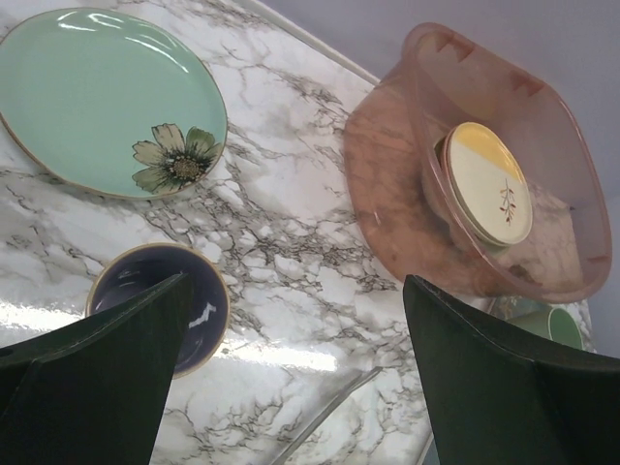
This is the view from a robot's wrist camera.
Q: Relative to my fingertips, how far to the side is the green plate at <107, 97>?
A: 0.191 meters left
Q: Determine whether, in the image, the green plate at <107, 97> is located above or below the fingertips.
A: above
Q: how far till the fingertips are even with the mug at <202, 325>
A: 0.042 meters
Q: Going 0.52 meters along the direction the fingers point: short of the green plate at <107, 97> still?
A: no
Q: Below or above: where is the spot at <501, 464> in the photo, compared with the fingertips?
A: below
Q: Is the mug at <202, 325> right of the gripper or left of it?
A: left
